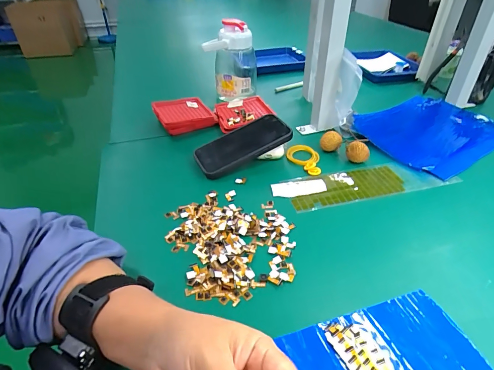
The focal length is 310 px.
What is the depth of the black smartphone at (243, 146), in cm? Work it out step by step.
Opposite edges: (199, 168), (287, 124)
Actual span across the line of sight ≈ 16.3 cm
Apparent span = √((287 − 199)² + (168 − 124)²) = 98 px
Depth = focal length × actual span / apparent span = 310 × 16.3 / 98 = 51.6 cm
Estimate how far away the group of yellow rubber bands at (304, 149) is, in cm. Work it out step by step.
Opposite edges: (285, 154), (319, 156)
Actual span across the line of sight ≈ 5.9 cm
Apparent span = √((319 − 285)² + (156 − 154)²) = 34 px
Depth = focal length × actual span / apparent span = 310 × 5.9 / 34 = 53.8 cm
